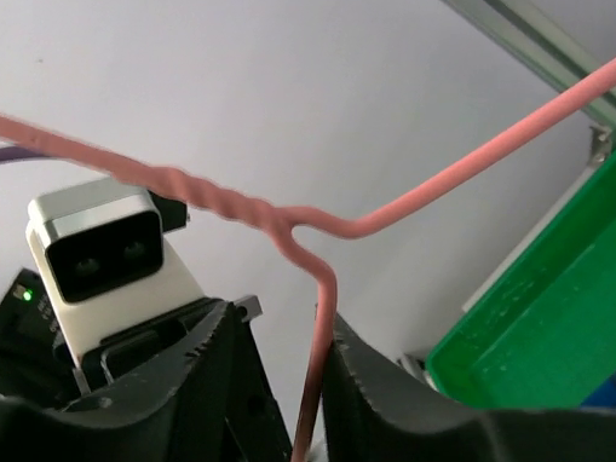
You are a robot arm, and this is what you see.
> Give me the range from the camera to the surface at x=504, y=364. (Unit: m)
0.611 m, roughly.
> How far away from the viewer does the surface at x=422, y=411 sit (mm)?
It's about 69 mm away.
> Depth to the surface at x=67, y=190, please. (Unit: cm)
Around 16.8 cm.
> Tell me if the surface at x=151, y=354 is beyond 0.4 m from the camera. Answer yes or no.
no
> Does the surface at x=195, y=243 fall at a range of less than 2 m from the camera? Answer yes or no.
yes
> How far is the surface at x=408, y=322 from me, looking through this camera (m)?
It's about 0.740 m away.
